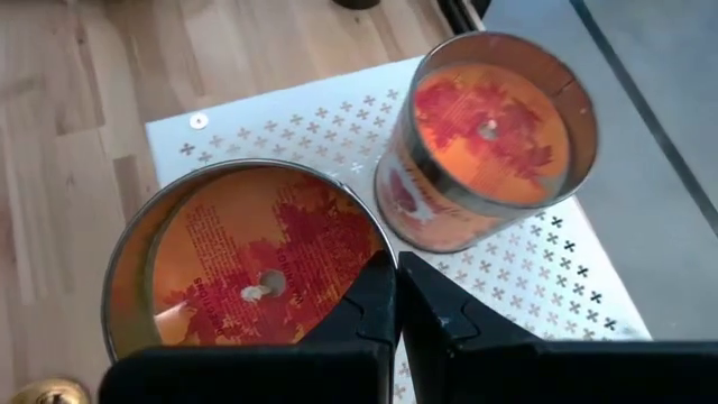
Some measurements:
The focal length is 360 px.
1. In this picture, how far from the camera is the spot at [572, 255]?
~21.5 cm
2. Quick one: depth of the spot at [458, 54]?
~14.9 cm
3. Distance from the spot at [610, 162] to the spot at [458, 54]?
~170.6 cm
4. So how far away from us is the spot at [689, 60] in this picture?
~176.2 cm
